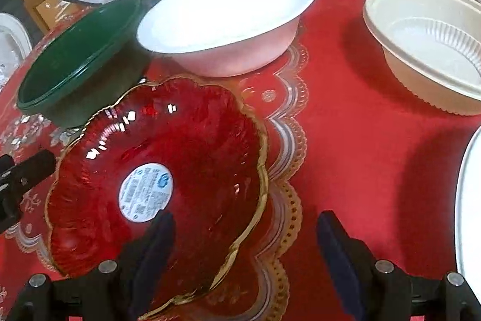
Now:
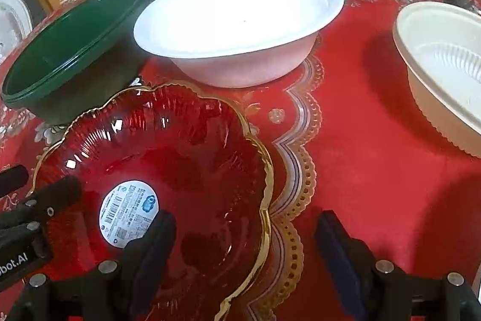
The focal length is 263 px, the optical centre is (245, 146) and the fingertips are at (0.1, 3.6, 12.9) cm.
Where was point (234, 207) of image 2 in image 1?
[236, 175]
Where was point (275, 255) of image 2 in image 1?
[276, 210]
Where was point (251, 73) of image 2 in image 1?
[244, 62]
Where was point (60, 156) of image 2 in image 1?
[80, 150]
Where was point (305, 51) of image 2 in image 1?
[289, 38]
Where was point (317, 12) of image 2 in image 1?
[296, 4]
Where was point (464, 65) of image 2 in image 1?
[439, 36]
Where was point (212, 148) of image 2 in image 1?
[215, 128]
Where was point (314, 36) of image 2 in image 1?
[295, 24]
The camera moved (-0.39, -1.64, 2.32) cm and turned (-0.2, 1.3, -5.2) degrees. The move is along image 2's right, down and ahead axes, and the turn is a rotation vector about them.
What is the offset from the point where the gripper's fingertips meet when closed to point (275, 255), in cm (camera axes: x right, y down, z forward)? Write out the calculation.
Match in image 1: (276, 210)
Lens distortion: too large to triangulate
Estimated depth ~ 12.0 cm
Right of the camera ~ 1.4 cm
Down from the camera ~ 5.3 cm
Offset = (right, down, depth) - fingertips = (1.4, 5.3, 12.0) - (0.1, 3.6, 12.9) = (1.3, 1.7, -0.9) cm
Would the fingertips close on that exact spot? maybe
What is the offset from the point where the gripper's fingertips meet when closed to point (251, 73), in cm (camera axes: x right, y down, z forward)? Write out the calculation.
Match in image 1: (244, 62)
Lens distortion: too large to triangulate
Estimated depth ~ 15.6 cm
Right of the camera = (x - centre x) * depth / focal length = (251 - 245) * 15.6 / 263 = 0.4 cm
Down from the camera = (y - centre y) * depth / focal length = (73 - 146) * 15.6 / 263 = -4.3 cm
Offset = (right, down, depth) - fingertips = (0.4, -4.3, 15.6) - (0.1, 3.6, 12.9) = (0.3, -7.9, 2.7) cm
Would the fingertips close on that exact spot? no
